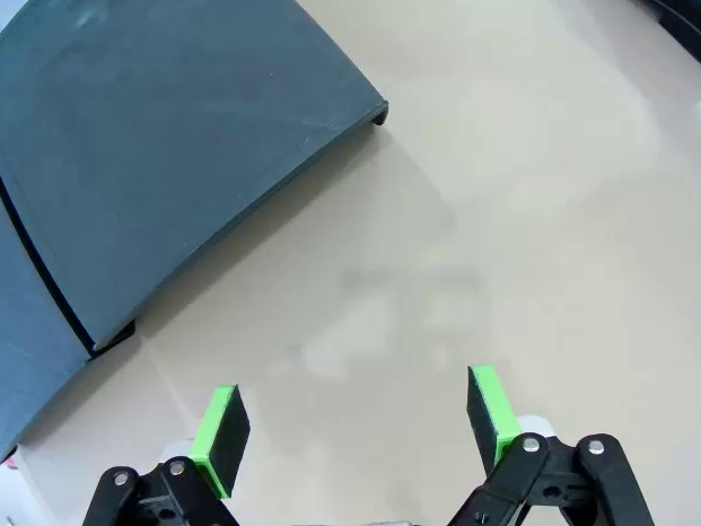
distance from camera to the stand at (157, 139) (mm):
199
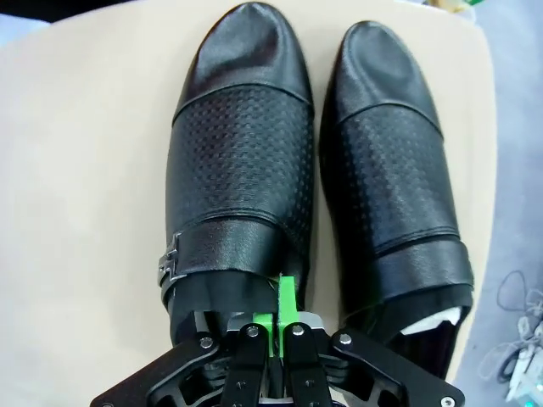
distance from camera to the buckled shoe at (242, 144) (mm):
153
